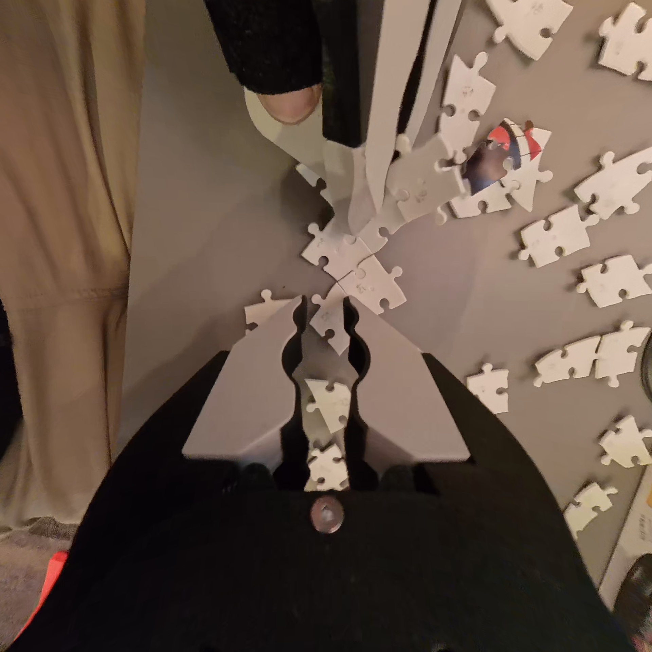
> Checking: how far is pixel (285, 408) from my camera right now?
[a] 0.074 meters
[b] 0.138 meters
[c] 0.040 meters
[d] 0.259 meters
[a] 0.074 meters
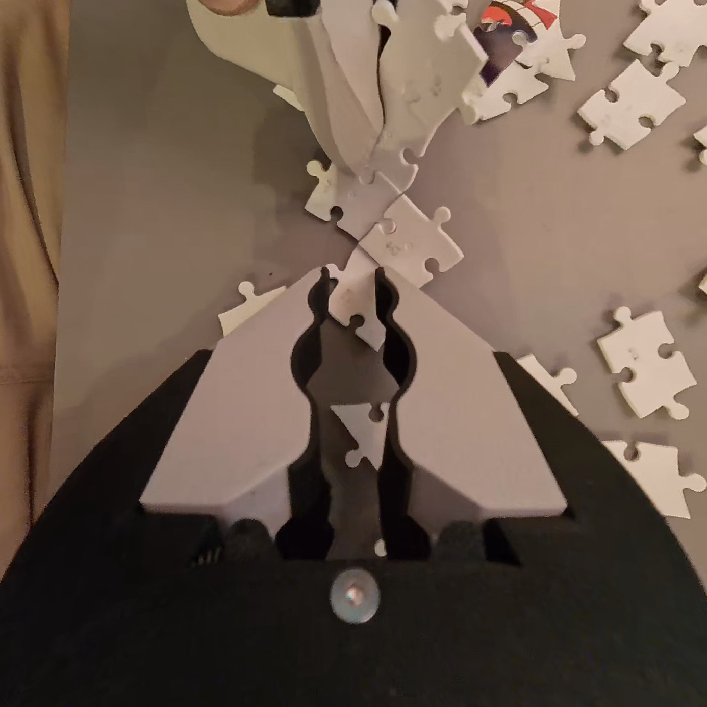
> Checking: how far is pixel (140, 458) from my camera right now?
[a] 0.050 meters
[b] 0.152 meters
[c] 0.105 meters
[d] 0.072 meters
[d] 0.072 meters
